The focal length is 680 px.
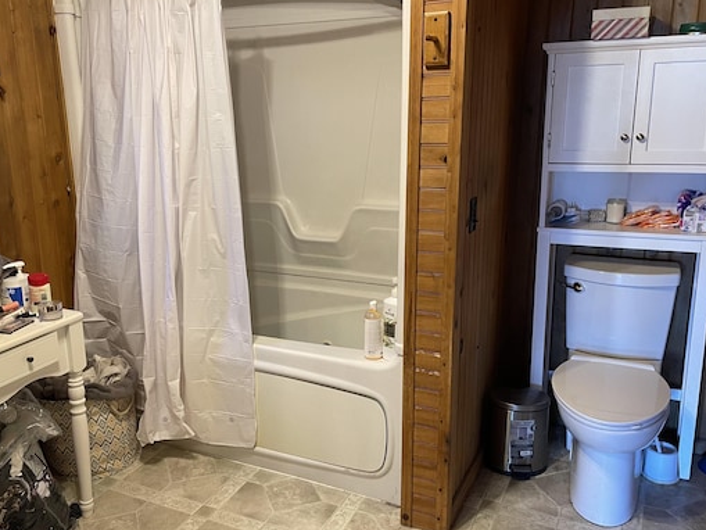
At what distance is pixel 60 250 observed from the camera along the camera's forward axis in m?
2.72

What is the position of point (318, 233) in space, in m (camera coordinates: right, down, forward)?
(-0.17, -0.15, 3.36)

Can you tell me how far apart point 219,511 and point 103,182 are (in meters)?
1.30

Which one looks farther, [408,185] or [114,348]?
[114,348]

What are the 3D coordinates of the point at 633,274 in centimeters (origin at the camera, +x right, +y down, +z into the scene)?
(106, 3, 262)

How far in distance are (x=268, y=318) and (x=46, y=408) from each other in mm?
1174

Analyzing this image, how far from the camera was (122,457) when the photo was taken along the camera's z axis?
2.66 meters

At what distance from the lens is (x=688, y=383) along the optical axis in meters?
2.62

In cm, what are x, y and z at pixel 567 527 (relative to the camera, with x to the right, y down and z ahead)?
(73, 90, 235)

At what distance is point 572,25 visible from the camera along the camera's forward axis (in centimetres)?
271

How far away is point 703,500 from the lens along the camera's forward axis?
2.52 meters

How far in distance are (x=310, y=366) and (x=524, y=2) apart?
5.37 ft

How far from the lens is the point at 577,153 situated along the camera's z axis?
263 cm

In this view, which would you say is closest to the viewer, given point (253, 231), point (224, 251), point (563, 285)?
point (224, 251)

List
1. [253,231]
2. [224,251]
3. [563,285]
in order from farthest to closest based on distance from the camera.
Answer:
1. [253,231]
2. [563,285]
3. [224,251]

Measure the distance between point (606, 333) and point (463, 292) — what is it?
833 millimetres

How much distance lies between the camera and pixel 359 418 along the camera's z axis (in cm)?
244

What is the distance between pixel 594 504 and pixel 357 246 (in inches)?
59.9

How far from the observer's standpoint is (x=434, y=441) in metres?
2.24

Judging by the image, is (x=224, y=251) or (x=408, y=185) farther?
(x=224, y=251)

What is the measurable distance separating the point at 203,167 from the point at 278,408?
950 mm

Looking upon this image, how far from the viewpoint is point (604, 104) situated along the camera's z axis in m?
2.57
